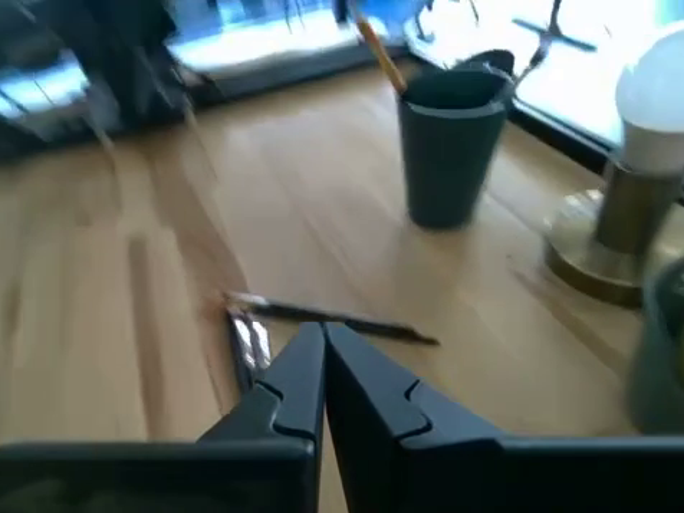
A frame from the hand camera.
Q1. What would you say the width of the teal cup seen at [456, 101] is, in mm? Reply in plain English.
A1. The breadth of the teal cup seen at [456, 101] is about 62 mm.

Q2. Estimate depth: the teal cup seen at [456, 101]. Answer in mm. Reply in plain English.
A2. Along the camera's viewing axis, the teal cup seen at [456, 101] is 354 mm out.

Q3. Length of the teal cup seen at [456, 101] (longest side), in mm? Reply in plain English.
A3. The estimate for the length of the teal cup seen at [456, 101] is 119 mm.

